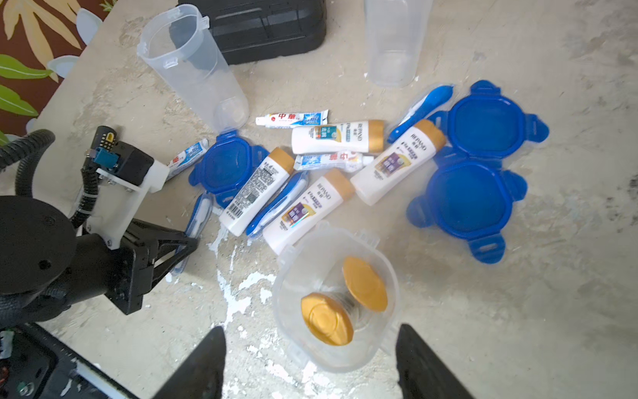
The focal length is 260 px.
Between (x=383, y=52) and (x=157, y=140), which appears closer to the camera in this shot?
(x=383, y=52)

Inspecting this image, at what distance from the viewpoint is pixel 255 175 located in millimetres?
336

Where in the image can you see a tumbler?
[287,282]

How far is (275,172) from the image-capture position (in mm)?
334

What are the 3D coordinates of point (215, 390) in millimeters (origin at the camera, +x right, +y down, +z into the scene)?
(-34, 59, 86)

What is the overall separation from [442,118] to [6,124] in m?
0.815

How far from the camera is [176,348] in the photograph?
313 millimetres

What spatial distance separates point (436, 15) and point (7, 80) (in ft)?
2.639

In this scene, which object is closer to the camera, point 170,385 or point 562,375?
point 170,385

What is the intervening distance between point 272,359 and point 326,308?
0.509 ft

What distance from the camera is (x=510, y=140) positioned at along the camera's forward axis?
0.310m

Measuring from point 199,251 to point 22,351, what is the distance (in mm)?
268

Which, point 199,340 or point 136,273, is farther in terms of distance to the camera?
point 199,340

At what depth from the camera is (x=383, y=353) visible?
0.275 meters

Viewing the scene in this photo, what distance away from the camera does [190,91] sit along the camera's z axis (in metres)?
0.302

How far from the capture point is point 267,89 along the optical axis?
41.0 centimetres

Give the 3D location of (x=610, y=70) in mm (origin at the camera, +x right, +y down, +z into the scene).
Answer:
(350, -145, 323)

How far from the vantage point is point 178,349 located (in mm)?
312
